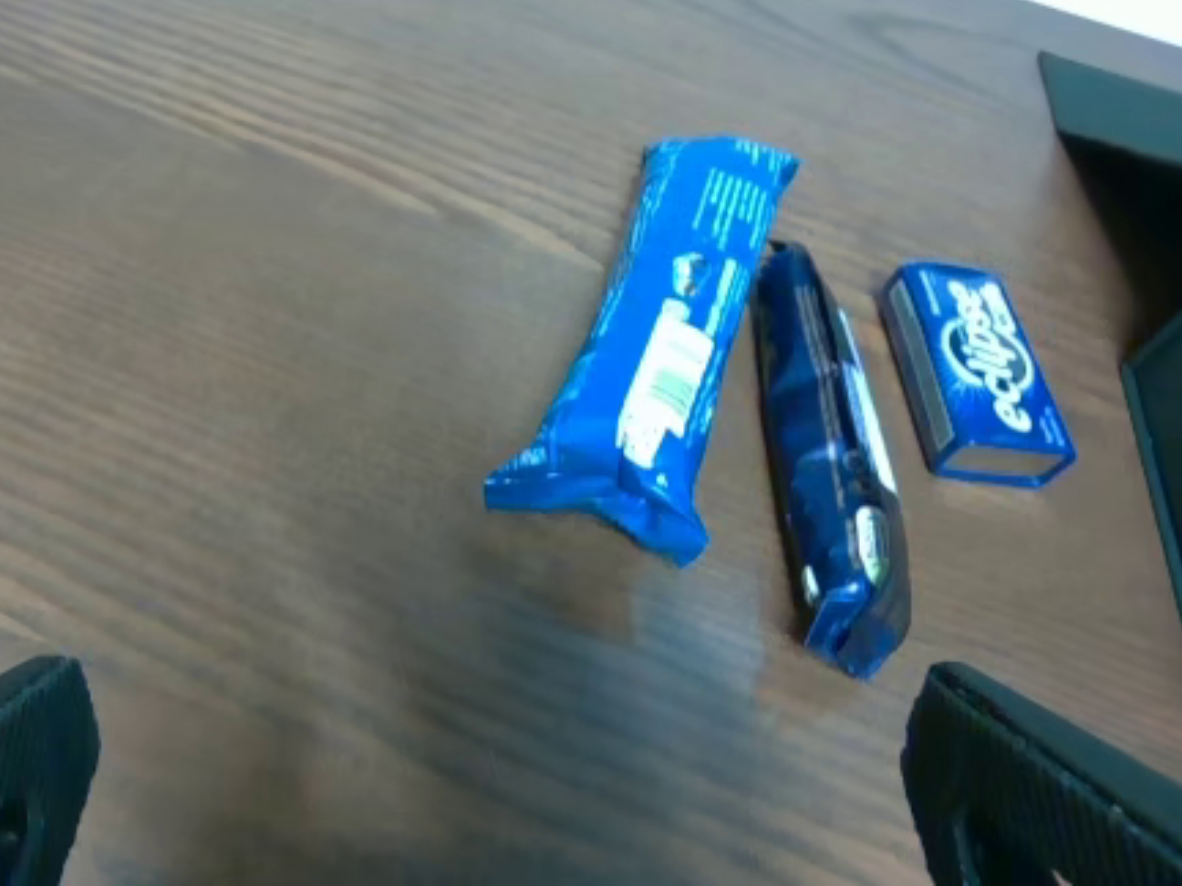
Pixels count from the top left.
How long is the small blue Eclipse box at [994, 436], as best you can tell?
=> Probably 7.9 cm.
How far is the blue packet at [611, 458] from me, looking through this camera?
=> Maybe 21.7 cm.
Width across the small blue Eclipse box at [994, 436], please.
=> I'd say 4.3 cm.
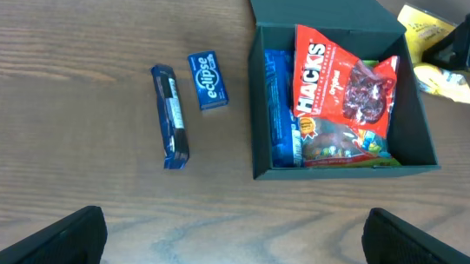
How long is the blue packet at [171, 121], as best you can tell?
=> Probably 13.8 cm.
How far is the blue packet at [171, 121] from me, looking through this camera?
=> Maybe 34.7 cm.
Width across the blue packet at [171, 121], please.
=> I'd say 2.8 cm.
